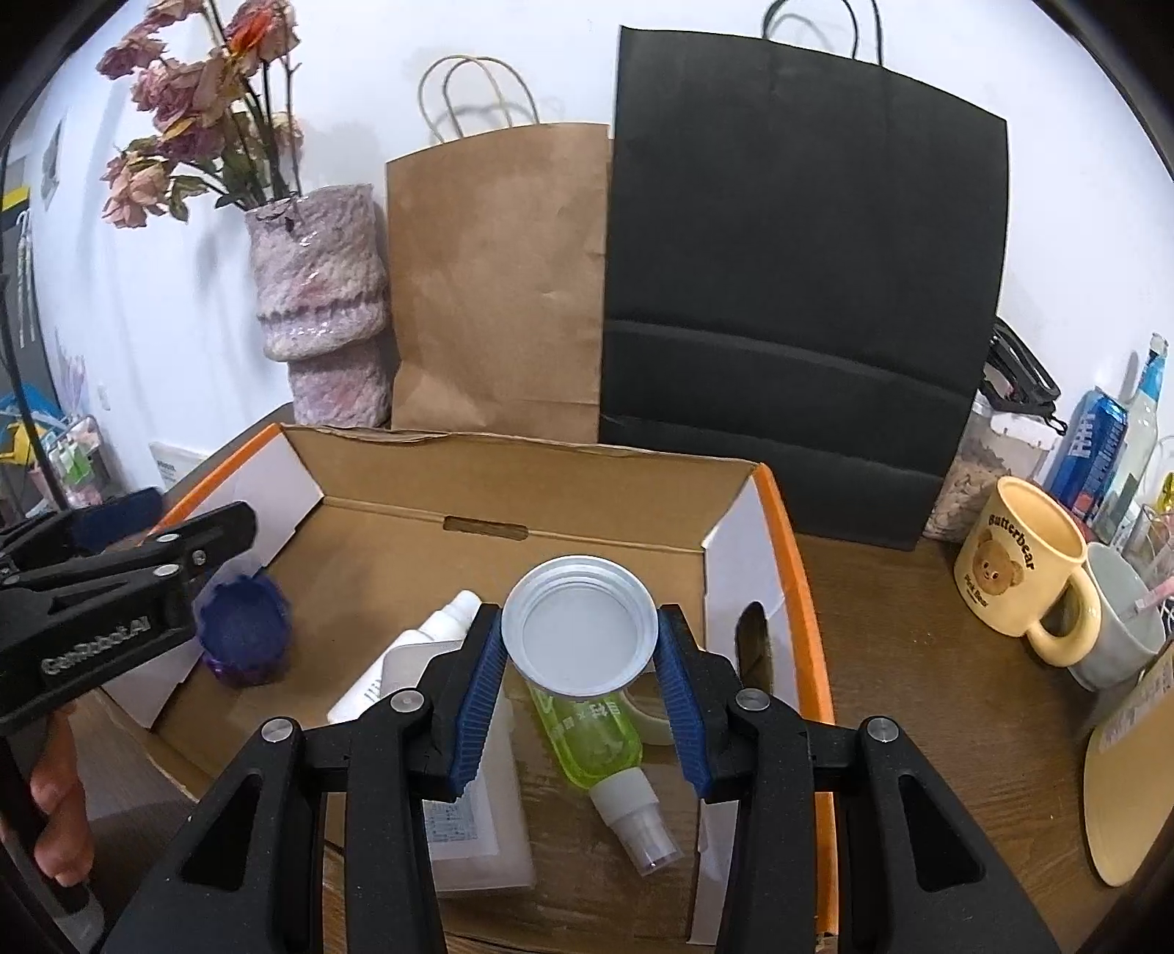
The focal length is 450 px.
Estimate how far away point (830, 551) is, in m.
0.278
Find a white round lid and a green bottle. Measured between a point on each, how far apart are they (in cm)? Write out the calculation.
White round lid: at (577, 621), depth ≈ 11.2 cm
Green bottle: at (593, 737), depth ≈ 15.0 cm
Difference in the image plane ≈ 5.7 cm
Depth difference = 15.0 − 11.2 = 3.8 cm
Distance = √(difference in the image plane² + depth difference²) = √(5.7² + 3.8²) = 6.9 cm
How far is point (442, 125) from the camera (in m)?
0.286
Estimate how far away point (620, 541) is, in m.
0.278
